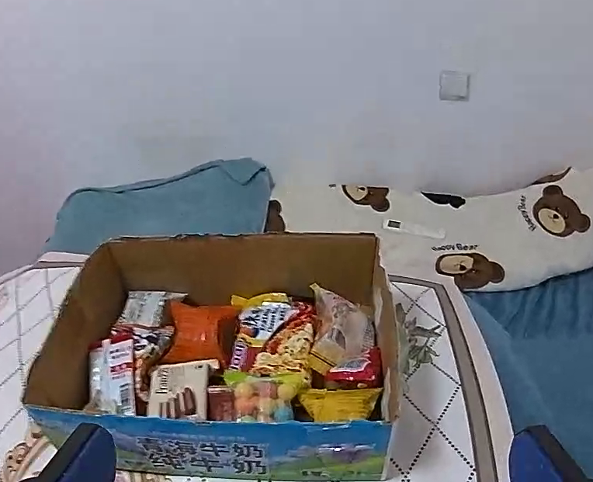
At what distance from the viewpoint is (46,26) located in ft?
3.806

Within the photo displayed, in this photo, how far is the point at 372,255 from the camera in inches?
21.23

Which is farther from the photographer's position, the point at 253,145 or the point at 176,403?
the point at 253,145

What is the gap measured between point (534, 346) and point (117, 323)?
838mm

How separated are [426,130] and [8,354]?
1.094 metres

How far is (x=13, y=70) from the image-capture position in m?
1.240

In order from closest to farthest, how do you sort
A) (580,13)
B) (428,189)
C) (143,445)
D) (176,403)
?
(143,445), (176,403), (580,13), (428,189)

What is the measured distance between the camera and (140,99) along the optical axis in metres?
1.280

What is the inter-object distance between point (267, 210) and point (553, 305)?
769mm

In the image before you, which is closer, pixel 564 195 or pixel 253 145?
pixel 564 195

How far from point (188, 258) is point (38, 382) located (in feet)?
0.750

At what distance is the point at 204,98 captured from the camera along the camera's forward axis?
1.262 m

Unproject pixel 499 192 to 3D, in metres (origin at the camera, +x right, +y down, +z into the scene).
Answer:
(0.576, -0.147, 1.282)

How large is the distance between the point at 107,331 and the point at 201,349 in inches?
5.07

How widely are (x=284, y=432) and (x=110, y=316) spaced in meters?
0.298

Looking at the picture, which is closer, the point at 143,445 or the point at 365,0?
the point at 143,445

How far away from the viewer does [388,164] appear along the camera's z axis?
1.299 m

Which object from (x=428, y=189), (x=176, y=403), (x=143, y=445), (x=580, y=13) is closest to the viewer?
(x=143, y=445)

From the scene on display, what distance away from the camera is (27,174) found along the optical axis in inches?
57.02

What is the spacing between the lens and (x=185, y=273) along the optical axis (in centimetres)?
56.4

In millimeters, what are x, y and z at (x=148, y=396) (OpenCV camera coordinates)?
(-153, 156, 458)

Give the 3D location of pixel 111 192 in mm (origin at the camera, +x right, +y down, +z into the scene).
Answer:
(-572, -160, 1410)

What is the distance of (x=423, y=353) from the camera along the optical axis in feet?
1.708
